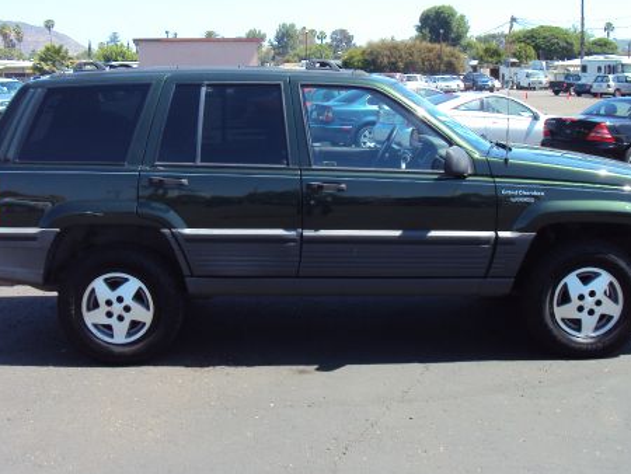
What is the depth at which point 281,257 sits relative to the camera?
5386 mm

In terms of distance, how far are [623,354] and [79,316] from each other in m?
3.62

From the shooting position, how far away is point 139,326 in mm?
5528

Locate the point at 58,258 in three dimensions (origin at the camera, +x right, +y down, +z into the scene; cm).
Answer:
(-167, 14, 555)

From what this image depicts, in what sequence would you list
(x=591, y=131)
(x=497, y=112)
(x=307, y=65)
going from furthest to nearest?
(x=497, y=112) > (x=591, y=131) > (x=307, y=65)

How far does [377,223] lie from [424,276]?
1.56ft

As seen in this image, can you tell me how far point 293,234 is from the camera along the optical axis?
17.5 ft

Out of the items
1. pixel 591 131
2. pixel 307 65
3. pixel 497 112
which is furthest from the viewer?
pixel 497 112

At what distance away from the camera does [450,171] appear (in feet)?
17.3

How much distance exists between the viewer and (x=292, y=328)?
6348mm

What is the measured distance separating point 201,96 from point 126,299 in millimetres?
1396

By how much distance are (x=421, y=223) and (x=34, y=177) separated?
2.48 m

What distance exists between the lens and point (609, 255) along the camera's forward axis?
5.47 metres

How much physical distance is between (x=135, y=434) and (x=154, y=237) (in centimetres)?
139

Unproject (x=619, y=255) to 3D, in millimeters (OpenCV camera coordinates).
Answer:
(1983, 124, 5525)

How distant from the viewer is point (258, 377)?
17.5 feet

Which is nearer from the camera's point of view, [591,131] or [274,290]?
[274,290]

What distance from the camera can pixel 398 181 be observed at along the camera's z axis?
5.32 metres

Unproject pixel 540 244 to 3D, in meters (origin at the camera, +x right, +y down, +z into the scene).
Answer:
(1.50, 0.05, 5.65)

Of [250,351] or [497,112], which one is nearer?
[250,351]

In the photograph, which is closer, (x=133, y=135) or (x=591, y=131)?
(x=133, y=135)

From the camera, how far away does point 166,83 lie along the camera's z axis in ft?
18.1

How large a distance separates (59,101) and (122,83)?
1.42 ft
